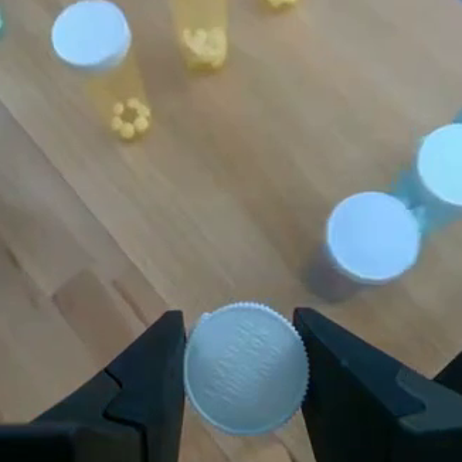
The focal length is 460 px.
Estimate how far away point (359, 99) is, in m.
0.209
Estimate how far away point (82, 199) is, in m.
0.208
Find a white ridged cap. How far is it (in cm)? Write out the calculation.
Pixel: (243, 366)
Edges: (245, 302), (245, 435)
Apparent size = 435 - 302 = 133 px
Actual size ≈ 2.6 cm
Depth = focal length × actual size / apparent size = 460 × 2.6 / 133 = 9.0 cm
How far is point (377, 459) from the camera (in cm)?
6.4
